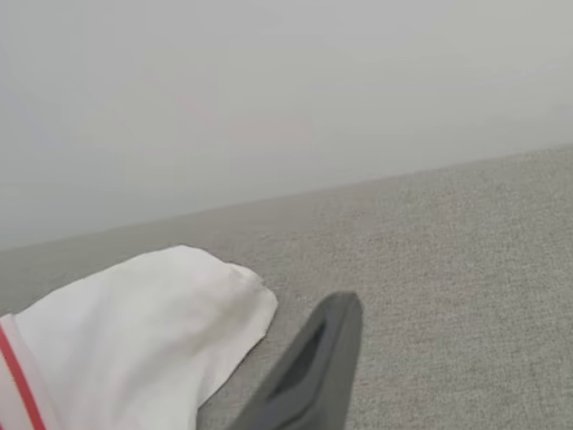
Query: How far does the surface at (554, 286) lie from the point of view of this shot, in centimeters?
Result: 28.8 cm
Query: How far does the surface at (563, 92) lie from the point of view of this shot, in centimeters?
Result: 54.0 cm
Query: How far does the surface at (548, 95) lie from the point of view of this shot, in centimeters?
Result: 54.3 cm
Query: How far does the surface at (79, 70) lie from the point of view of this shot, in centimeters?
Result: 60.1 cm
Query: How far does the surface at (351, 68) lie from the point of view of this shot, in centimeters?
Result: 56.2 cm
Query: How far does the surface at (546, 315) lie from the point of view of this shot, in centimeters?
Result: 27.5 cm
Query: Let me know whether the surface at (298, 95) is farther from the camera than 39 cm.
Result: yes
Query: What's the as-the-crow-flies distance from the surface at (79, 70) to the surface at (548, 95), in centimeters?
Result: 39.8 cm
